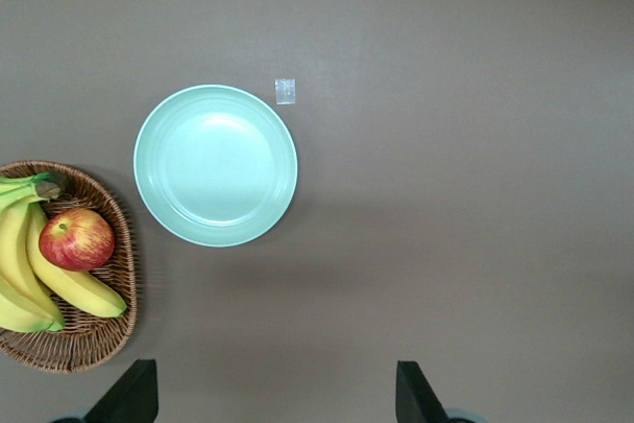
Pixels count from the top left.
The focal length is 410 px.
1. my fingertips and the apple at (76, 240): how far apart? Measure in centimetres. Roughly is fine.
38 cm.
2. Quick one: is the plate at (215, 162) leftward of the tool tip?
Yes.
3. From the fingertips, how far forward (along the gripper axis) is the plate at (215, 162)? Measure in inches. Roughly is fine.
14 in.
